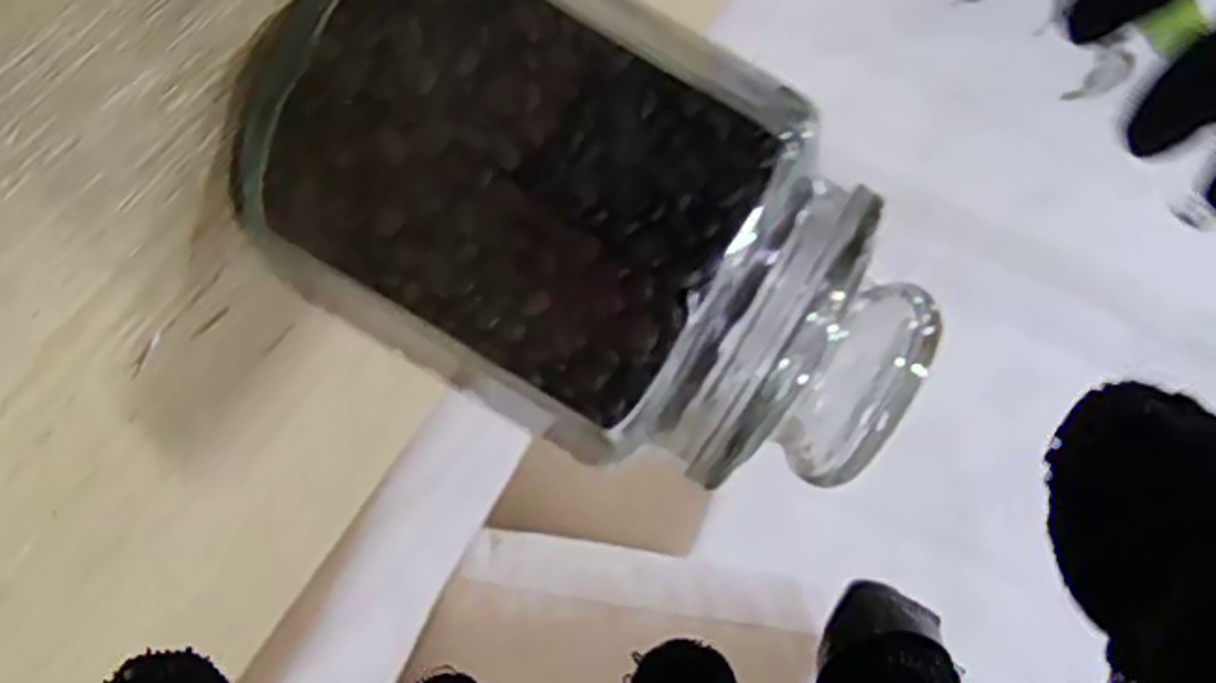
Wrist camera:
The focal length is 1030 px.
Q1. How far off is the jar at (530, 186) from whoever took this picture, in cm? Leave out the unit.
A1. 23.5

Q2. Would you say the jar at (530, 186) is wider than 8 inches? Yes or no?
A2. no

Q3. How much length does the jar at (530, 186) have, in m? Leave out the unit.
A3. 0.181

